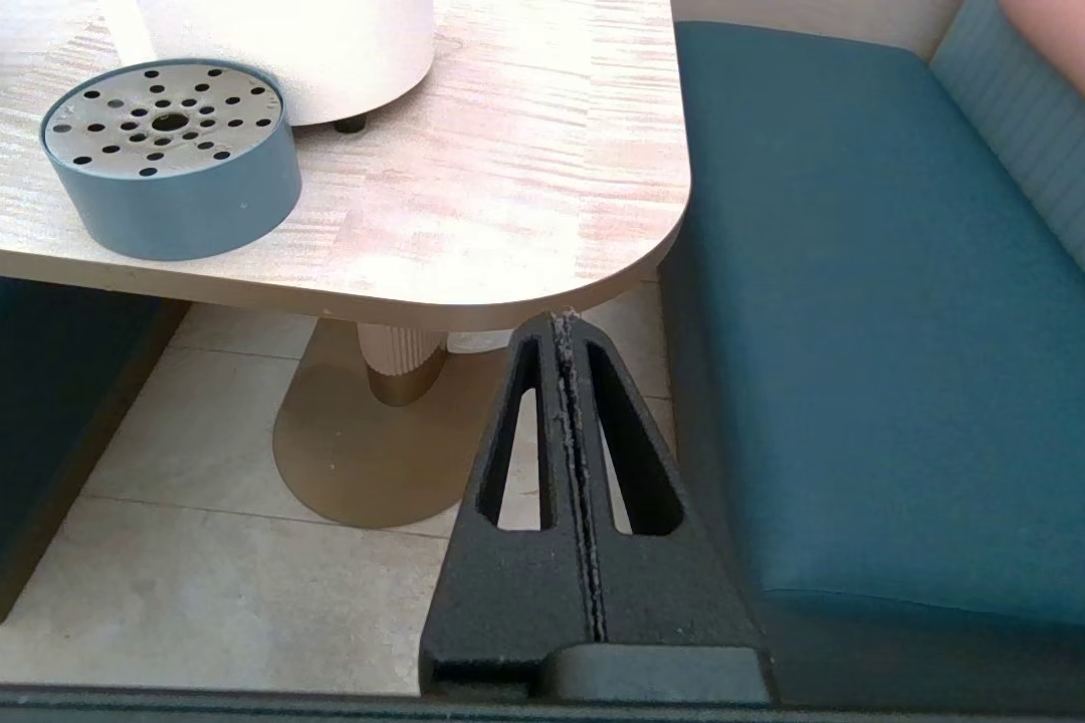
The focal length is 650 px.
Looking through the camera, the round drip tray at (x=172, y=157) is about 31.6 cm away.
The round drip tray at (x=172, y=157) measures 11.2 cm across.
